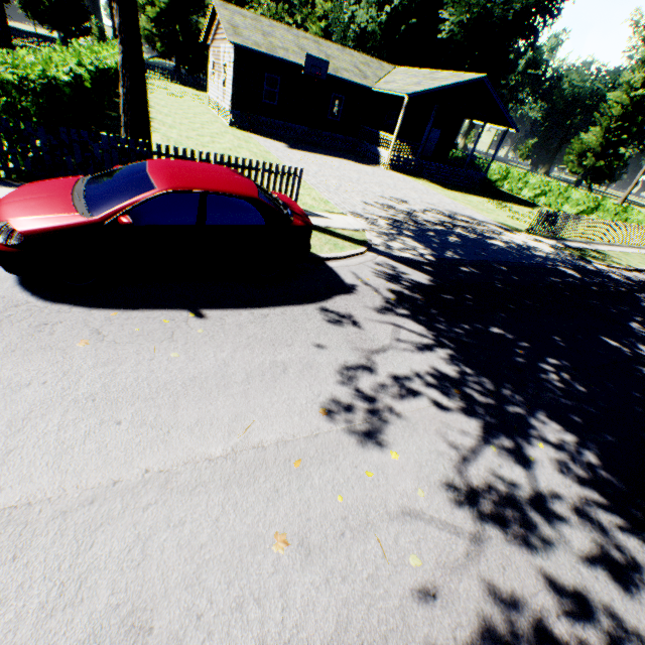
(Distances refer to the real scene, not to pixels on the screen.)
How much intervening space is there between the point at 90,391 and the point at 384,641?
3.61 m

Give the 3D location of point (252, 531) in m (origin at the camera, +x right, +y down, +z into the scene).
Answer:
(-0.61, 1.82, 2.81)

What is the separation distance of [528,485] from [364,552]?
234 cm

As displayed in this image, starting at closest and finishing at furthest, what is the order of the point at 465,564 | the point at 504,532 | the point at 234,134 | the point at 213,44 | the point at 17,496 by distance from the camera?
1. the point at 17,496
2. the point at 465,564
3. the point at 504,532
4. the point at 234,134
5. the point at 213,44

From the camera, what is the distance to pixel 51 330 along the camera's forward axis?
4113 mm

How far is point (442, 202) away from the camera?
18031mm

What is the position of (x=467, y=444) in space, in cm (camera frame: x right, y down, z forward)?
(187, 158, 417)

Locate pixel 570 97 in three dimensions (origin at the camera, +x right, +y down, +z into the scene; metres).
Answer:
(54.31, -49.24, 70.50)

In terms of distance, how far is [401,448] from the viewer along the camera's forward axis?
3.88m

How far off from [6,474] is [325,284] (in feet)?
17.6

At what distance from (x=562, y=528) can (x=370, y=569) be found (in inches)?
92.3

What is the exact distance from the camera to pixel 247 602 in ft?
7.96

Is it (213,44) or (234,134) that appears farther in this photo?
(213,44)

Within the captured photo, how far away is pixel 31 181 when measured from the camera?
7324 mm

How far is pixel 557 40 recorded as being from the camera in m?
64.5

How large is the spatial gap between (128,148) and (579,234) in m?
21.5

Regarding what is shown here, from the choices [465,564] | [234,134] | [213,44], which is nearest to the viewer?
[465,564]

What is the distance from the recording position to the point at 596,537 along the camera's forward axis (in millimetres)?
3537

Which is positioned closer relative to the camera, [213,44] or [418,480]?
[418,480]

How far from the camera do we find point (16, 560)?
2.32m

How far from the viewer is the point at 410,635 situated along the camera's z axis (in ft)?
8.18

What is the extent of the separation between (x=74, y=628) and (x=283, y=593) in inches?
54.8

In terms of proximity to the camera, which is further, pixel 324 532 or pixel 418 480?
pixel 418 480
